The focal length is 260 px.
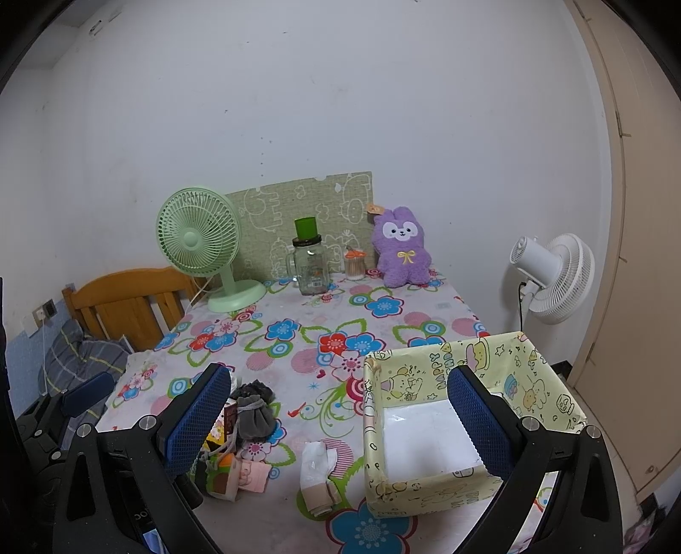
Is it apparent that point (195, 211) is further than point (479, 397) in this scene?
Yes

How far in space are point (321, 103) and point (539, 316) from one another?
0.88 m

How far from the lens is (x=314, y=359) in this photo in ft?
1.41

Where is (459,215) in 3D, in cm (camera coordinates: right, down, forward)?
(36.6, -23.0, 71.2)

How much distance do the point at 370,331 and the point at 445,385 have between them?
0.715 feet

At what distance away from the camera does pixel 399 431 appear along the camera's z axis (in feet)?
0.88

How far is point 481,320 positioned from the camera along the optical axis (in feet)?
2.82

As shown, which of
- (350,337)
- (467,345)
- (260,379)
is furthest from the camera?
(350,337)

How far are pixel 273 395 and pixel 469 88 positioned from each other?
3.054ft

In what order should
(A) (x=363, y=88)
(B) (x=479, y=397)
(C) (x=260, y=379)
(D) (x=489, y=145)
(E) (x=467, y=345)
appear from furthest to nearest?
1. (D) (x=489, y=145)
2. (A) (x=363, y=88)
3. (C) (x=260, y=379)
4. (E) (x=467, y=345)
5. (B) (x=479, y=397)

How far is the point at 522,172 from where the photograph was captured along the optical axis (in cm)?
63.6

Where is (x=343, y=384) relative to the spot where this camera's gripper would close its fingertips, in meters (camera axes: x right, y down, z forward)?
(0.006, 0.099, 0.243)

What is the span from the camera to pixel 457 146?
62.5 centimetres

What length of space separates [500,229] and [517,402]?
26.25 inches

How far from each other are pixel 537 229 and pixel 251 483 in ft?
3.39

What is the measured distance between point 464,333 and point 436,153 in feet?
1.69

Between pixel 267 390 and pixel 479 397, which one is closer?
pixel 479 397

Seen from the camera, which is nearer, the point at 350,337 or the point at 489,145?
the point at 350,337

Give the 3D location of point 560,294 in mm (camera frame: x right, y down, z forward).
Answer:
(608, 6, 529)

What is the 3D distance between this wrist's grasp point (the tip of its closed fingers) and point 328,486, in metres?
0.18

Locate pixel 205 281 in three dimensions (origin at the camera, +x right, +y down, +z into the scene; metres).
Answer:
(-0.444, -0.034, 0.797)

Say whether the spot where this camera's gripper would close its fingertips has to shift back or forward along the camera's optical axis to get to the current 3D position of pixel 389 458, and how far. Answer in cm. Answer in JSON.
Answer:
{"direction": "forward", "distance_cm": 11.1}

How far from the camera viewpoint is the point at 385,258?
64.6cm

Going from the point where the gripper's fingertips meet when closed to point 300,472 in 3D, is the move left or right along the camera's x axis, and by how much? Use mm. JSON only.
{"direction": "left", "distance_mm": 44}

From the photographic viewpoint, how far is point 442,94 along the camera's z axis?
55.9 centimetres

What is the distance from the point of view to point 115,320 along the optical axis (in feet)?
2.76

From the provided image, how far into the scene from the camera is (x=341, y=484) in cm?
22.6
